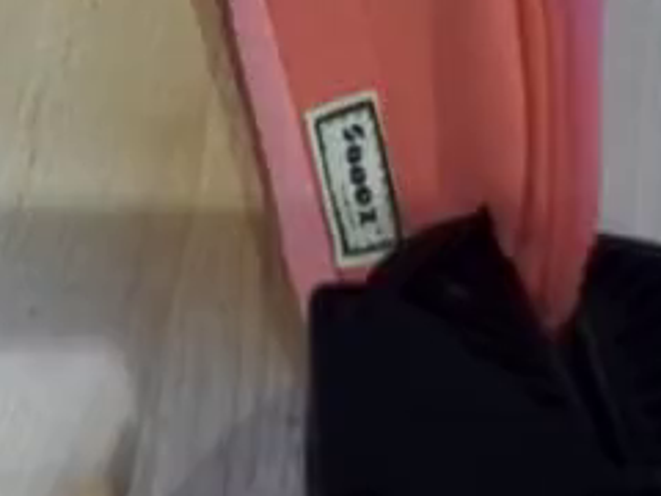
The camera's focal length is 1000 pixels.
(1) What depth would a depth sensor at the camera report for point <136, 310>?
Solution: About 25.3 cm
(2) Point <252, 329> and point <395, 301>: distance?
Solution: About 10.0 cm
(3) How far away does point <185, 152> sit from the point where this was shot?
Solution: About 26.0 cm
